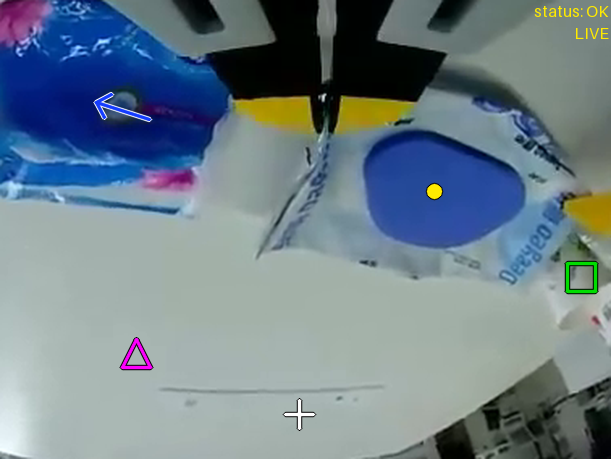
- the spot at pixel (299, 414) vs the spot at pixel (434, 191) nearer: the spot at pixel (434, 191)
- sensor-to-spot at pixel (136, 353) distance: 27 cm
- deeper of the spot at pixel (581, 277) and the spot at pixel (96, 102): the spot at pixel (581, 277)
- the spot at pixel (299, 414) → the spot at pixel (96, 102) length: 47 cm
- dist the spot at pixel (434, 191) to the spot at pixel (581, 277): 15 cm
